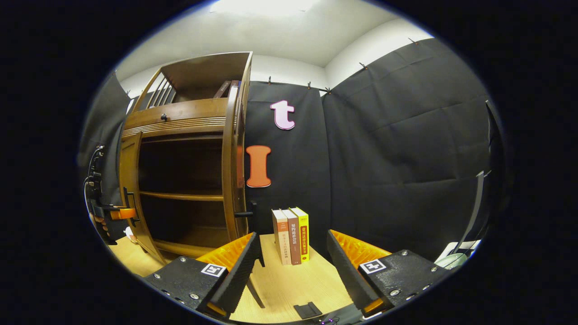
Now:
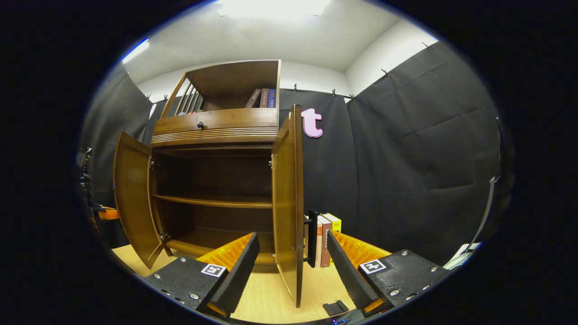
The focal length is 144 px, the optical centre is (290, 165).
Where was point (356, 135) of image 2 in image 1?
[329, 128]
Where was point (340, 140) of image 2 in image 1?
[312, 133]
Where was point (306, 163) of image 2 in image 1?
[276, 156]
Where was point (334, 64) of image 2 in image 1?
[314, 58]
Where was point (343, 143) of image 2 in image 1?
[316, 136]
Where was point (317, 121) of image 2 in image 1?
[289, 113]
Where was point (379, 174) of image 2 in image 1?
[353, 167]
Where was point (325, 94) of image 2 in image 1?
[300, 87]
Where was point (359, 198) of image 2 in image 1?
[333, 192]
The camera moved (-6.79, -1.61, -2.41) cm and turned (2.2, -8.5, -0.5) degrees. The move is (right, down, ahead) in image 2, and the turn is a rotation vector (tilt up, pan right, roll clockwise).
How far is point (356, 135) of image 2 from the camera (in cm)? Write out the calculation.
Same point in image 1: (329, 128)
Lens distortion: too large to triangulate
Depth ≈ 121.8 cm
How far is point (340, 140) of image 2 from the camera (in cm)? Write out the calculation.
Same point in image 1: (312, 133)
Lens distortion: too large to triangulate
Depth ≈ 119.6 cm
